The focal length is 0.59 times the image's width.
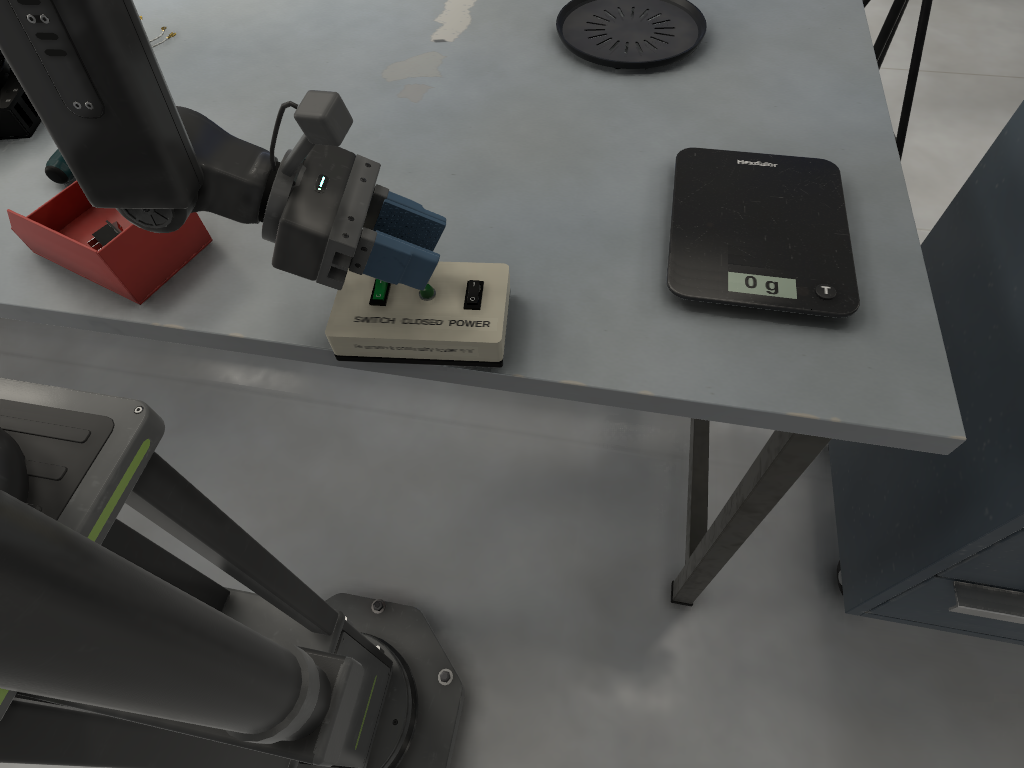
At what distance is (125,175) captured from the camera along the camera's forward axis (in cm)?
37.5

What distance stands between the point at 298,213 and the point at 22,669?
35.9 centimetres

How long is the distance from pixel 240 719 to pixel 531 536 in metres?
1.04

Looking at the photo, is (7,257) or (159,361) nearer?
(7,257)

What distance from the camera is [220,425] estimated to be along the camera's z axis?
1.39 m

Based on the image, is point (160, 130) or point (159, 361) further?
point (159, 361)

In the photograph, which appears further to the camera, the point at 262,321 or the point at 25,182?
the point at 25,182

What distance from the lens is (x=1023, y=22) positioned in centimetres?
221.6

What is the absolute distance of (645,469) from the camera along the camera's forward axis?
1.30m

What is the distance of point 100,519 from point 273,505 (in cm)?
102.8

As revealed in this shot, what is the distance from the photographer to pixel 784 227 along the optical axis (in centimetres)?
59.8

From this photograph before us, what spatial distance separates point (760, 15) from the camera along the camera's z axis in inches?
33.65

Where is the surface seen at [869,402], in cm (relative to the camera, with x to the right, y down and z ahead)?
(29.6, 1.5, 50.8)

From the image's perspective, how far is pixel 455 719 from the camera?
3.321 ft

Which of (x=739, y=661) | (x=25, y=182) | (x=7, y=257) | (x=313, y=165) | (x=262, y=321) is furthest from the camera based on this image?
(x=739, y=661)

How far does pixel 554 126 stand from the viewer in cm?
73.0

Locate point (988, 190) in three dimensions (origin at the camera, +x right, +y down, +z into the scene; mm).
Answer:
(606, -246, 779)

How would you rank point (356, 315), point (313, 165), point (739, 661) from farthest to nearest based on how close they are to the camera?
point (739, 661) → point (356, 315) → point (313, 165)

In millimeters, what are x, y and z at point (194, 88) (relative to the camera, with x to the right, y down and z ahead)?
(-415, -387, 801)

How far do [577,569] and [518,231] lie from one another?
767mm

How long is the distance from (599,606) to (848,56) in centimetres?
95.2

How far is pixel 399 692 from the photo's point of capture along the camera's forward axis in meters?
0.98

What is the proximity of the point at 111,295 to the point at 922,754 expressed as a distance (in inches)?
52.48
